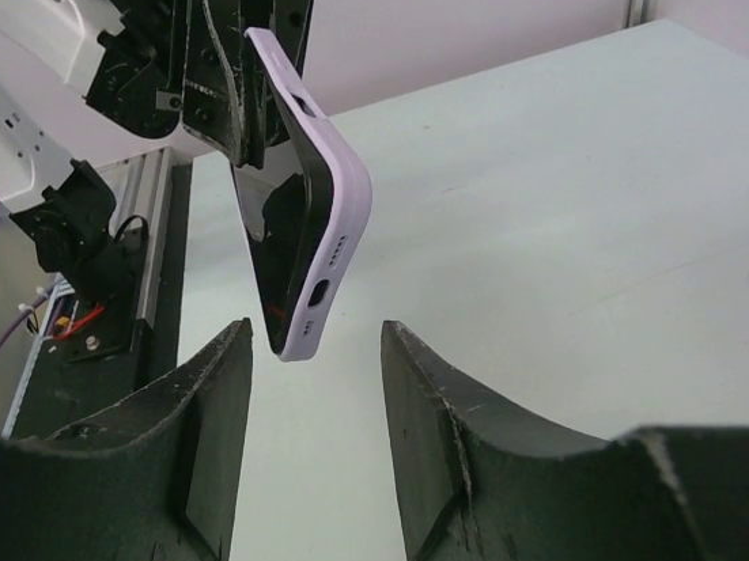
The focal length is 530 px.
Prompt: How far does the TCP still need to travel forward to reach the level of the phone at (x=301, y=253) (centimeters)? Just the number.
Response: 1.8

